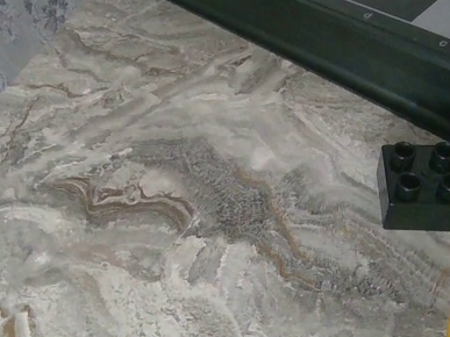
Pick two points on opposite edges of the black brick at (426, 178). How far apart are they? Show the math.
Actual span: about 3.6 cm
Edge pixels: (426, 145), (426, 230)
Span in pixels = 230 - 145 = 85 px
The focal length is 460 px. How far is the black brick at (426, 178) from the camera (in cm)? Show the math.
Distance from the camera = focal length * actual span / span in pixels = 460 * 3.6 / 85 = 19.5 cm
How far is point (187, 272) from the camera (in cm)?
19.2
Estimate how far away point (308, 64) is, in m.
0.26
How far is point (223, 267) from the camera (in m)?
0.19
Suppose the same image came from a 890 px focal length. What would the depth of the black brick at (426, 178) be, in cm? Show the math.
Distance from the camera = focal length * actual span / span in pixels = 890 * 3.6 / 85 = 37.7 cm
